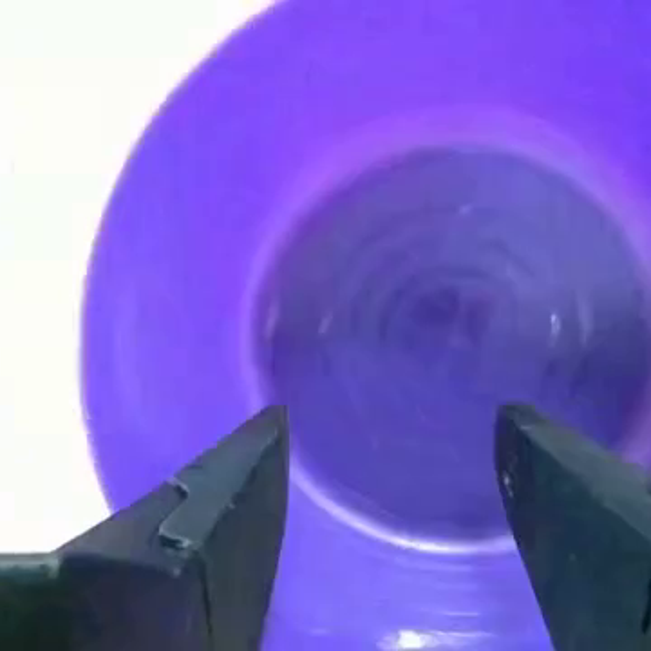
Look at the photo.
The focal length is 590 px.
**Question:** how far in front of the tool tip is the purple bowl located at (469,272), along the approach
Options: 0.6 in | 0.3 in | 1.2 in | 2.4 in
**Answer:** 1.2 in

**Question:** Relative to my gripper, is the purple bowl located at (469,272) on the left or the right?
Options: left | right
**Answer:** right

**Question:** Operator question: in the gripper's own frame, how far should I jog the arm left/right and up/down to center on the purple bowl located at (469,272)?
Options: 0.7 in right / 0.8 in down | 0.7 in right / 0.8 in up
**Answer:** 0.7 in right / 0.8 in up

